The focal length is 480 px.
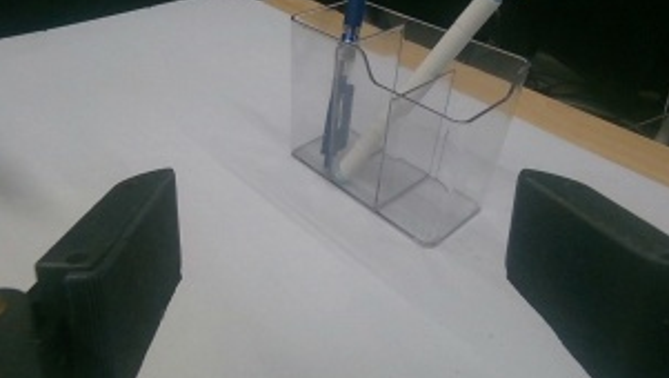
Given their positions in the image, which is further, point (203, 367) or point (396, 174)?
point (396, 174)

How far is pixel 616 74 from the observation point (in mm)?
1757

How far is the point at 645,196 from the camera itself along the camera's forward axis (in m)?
0.347

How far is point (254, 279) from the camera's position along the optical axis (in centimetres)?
26.0

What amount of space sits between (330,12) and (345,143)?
0.088 metres

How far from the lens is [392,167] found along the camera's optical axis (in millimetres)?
279

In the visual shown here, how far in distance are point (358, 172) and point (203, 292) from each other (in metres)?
0.118

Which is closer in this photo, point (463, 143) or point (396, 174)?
point (463, 143)

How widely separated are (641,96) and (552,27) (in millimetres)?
407

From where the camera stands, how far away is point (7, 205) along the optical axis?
0.932ft

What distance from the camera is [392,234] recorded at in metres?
0.296

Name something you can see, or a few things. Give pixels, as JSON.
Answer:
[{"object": "clear plastic holder", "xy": [441, 125]}]

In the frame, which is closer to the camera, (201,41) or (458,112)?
(458,112)

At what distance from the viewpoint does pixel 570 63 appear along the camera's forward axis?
74.32 inches

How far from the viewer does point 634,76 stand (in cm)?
170.9

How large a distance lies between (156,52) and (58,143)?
0.168 meters

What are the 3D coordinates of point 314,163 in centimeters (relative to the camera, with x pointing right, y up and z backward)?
(-1.5, 1.8, -33.4)

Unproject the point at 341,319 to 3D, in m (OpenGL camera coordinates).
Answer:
(0.003, -0.065, -0.245)
